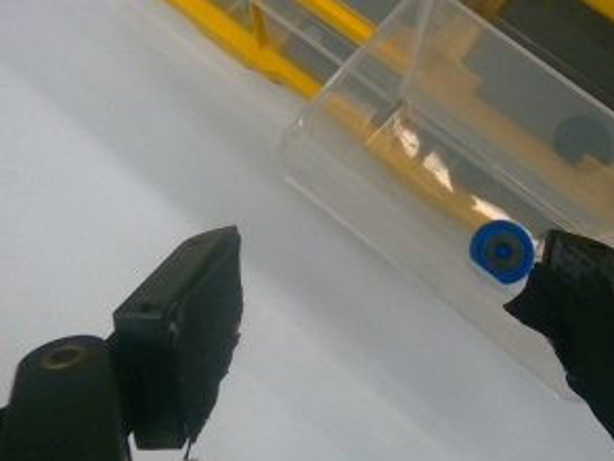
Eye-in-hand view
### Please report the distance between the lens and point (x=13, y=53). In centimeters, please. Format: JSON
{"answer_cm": 37.5}

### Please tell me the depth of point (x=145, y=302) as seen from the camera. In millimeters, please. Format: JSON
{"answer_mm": 72}

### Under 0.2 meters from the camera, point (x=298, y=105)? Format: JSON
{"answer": false}

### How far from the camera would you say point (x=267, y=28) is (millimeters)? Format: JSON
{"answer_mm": 314}

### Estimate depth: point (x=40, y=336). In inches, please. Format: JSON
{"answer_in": 12.8}

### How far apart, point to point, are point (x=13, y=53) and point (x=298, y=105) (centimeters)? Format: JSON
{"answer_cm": 22.8}

